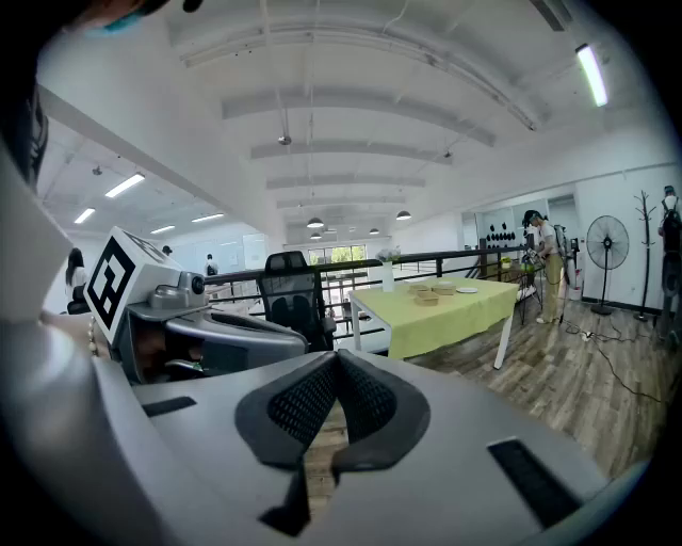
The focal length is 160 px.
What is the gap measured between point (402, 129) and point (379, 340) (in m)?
4.051

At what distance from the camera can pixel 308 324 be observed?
1234 millimetres

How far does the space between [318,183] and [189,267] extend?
16.032ft

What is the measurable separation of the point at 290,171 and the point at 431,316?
468.9 cm

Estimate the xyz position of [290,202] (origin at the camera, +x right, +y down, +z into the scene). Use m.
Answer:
(-1.693, -2.323, 5.224)

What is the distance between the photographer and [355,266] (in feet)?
5.096

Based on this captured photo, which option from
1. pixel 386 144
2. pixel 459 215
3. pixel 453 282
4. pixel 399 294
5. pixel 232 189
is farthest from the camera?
pixel 459 215

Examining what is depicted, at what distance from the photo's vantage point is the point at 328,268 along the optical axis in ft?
4.919

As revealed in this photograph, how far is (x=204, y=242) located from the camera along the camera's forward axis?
4.350m

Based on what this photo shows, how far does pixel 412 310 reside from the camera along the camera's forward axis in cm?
76.4

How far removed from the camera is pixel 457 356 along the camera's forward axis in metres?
1.280

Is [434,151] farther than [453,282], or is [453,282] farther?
[434,151]

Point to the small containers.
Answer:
[433,294]

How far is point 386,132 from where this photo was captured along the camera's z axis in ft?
9.321

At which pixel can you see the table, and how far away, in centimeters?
(449, 310), 68.5 centimeters

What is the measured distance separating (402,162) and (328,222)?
147.02 inches

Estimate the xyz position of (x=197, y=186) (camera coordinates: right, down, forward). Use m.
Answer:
(-1.992, -1.168, 1.676)

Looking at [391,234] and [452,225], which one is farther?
[391,234]

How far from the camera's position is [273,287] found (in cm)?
126.7
